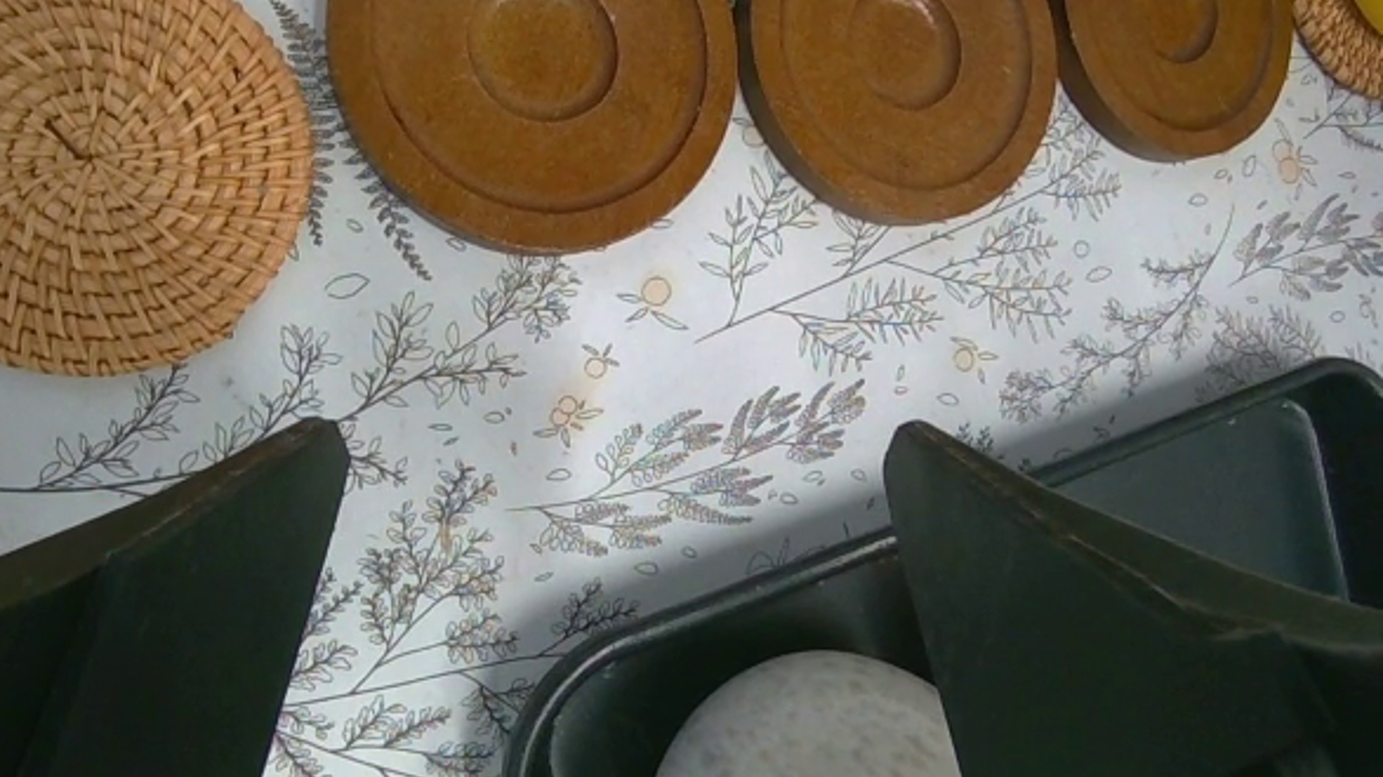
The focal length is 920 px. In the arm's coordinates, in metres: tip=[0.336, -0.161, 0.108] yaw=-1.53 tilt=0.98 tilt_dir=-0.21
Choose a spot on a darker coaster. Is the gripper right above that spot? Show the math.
Darker coaster: at (894, 10)
Going straight down, the gripper lands at: (485, 415)
Error right in the image ≈ 0.121 m
Error up in the image ≈ 0.122 m
Image right, in the arm's axes = (cos(yaw), sin(yaw)) = (cos(-1.53), sin(-1.53)) = (0.041, -0.999)
Image up, in the arm's axes = (-sin(yaw), cos(yaw)) = (0.999, 0.041)
Move = error right × image right + error up × image up = 0.121 × (0.041, -0.999) + 0.122 × (0.999, 0.041) = (0.127, -0.116) m
Target = tip + move = (0.336, -0.161) + (0.127, -0.116) = (0.463, -0.277) m
Length of the move = √(0.127² + (-0.116)²) = 0.172 m
Lined up (within 0.02 m)? 0.172 ≥ 0.02, so no
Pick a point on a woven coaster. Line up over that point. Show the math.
Woven coaster: at (93, 123)
Going straight down, the gripper lands at: (485, 415)
Error right in the image ≈ -0.092 m
Error up in the image ≈ 0.066 m
Image right, in the arm's axes = (cos(yaw), sin(yaw)) = (cos(-1.53), sin(-1.53)) = (0.041, -0.999)
Image up, in the arm's axes = (-sin(yaw), cos(yaw)) = (0.999, 0.041)
Move = error right × image right + error up × image up = -0.092 × (0.041, -0.999) + 0.066 × (0.999, 0.041) = (0.062, 0.095) m
Target = tip + move = (0.336, -0.161) + (0.062, 0.095) = (0.398, -0.066) m
Length of the move = √(0.062² + 0.095²) = 0.113 m
Lined up before moving (within 0.02 m)? 0.113 ≥ 0.02, so no
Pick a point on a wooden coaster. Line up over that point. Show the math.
Wooden coaster: at (531, 29)
Going straight down, the gripper lands at: (485, 415)
Error right in the image ≈ 0.009 m
Error up in the image ≈ 0.101 m
Image right, in the arm's axes = (cos(yaw), sin(yaw)) = (cos(-1.53), sin(-1.53)) = (0.041, -0.999)
Image up, in the arm's axes = (-sin(yaw), cos(yaw)) = (0.999, 0.041)
Move = error right × image right + error up × image up = 0.009 × (0.041, -0.999) + 0.101 × (0.999, 0.041) = (0.101, -0.005) m
Target = tip + move = (0.336, -0.161) + (0.101, -0.005) = (0.437, -0.166) m
Length of the move = √(0.101² + (-0.005)²) = 0.101 m
Lined up before moving (within 0.02 m)? 0.101 ≥ 0.02, so no
